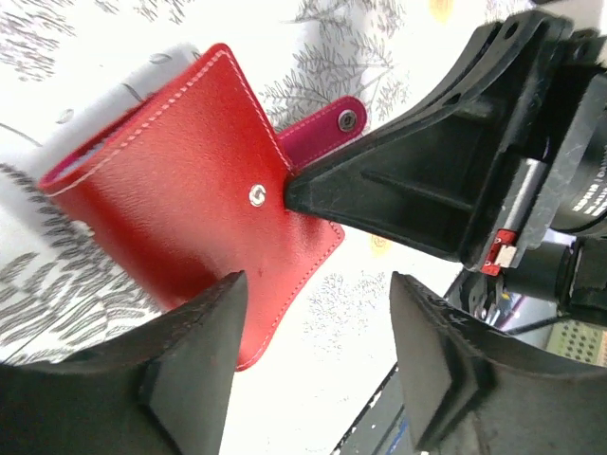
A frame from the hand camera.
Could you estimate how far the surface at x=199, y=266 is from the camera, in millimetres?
Roughly 147 millimetres.
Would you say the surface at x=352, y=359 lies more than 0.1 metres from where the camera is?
yes
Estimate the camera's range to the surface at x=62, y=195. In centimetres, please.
The surface at x=62, y=195 sits about 11.3 centimetres away.
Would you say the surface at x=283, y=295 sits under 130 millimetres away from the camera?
no
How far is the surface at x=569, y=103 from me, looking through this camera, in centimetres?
Maybe 14.3 centimetres.
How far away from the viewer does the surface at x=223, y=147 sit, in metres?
Around 0.147 metres.
